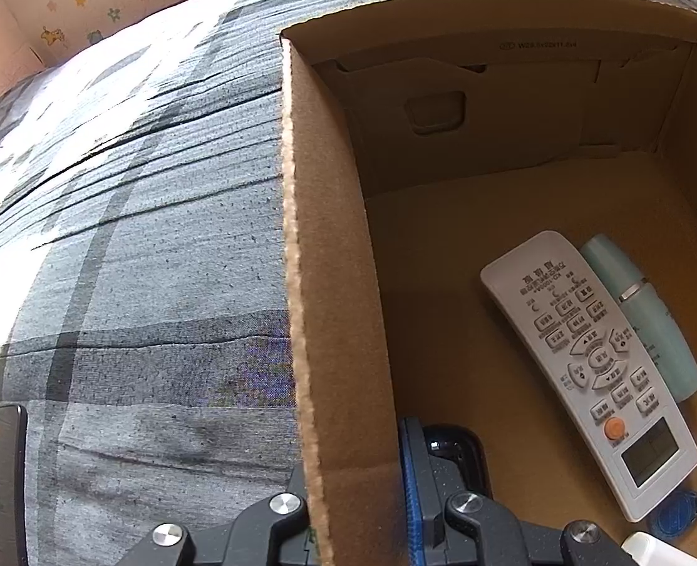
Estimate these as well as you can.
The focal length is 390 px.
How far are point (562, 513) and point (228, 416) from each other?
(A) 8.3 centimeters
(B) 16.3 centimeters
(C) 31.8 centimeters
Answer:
B
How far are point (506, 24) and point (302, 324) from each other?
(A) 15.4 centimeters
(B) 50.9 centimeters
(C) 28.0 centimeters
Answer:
A
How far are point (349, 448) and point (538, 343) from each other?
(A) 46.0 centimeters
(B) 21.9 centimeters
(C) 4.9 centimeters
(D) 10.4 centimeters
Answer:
D
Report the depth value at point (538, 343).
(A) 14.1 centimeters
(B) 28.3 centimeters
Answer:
A
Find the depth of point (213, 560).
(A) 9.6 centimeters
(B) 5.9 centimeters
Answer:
B
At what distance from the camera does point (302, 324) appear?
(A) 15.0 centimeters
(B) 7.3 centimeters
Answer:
B
